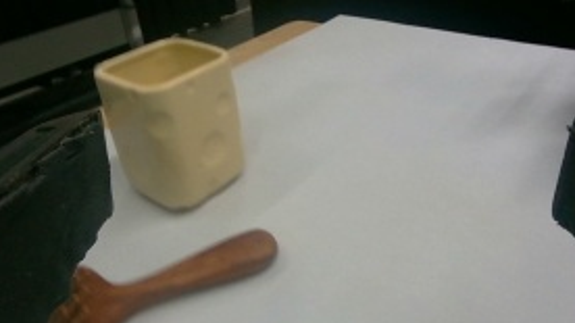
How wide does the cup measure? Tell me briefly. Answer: Approximately 96 millimetres.
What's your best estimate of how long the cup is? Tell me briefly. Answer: close to 138 millimetres
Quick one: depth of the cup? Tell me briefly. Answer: Depth: 315 millimetres.
